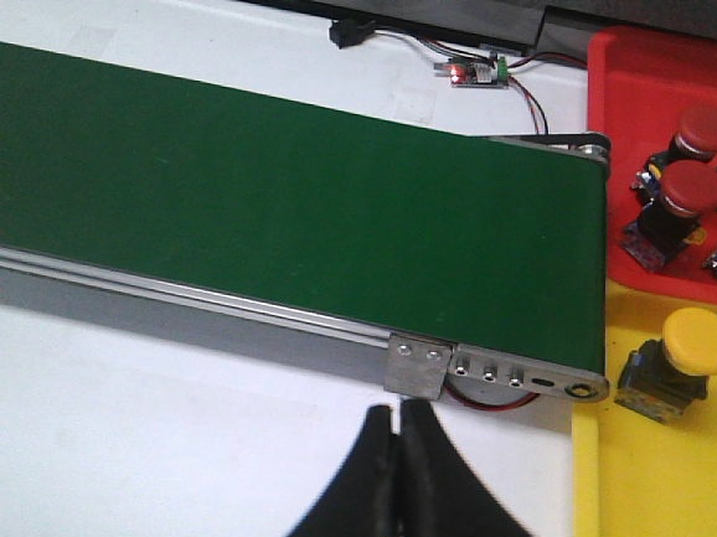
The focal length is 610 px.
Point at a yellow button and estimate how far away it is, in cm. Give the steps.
Pixel: (699, 340)
Opposite edges: (698, 375), (703, 308)
Size in pixels = √((703 − 698)² + (375 − 308)²) = 67 px
True size ≈ 3.6 cm
Depth = focal length × true size ÷ size in pixels = 610 × 3.6 ÷ 67 = 32.8 cm
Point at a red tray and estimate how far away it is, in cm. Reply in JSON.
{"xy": [633, 75], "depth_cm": 52.5}
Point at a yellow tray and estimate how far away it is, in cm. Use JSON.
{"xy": [670, 497], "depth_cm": 34.3}
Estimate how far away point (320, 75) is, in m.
0.517
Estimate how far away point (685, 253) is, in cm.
43.2
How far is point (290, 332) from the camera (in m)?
0.383
